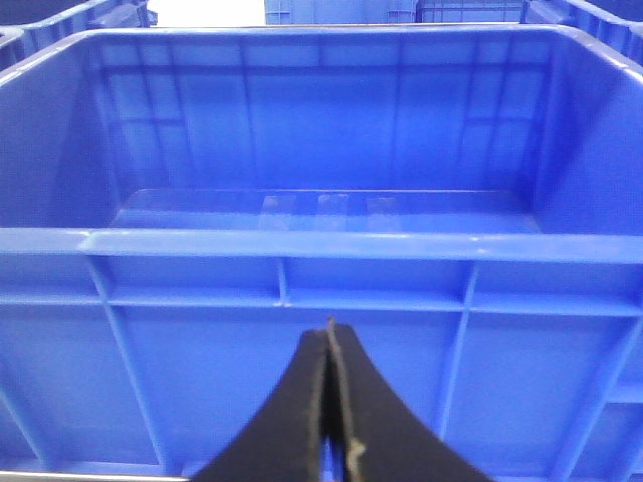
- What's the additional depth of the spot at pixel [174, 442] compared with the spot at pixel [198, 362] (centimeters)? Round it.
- 3cm
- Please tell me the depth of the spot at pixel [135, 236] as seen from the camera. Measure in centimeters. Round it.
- 18cm
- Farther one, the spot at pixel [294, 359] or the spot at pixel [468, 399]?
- the spot at pixel [468, 399]
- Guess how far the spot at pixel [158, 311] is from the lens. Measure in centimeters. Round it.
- 19cm
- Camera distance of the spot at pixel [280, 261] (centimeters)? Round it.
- 17cm
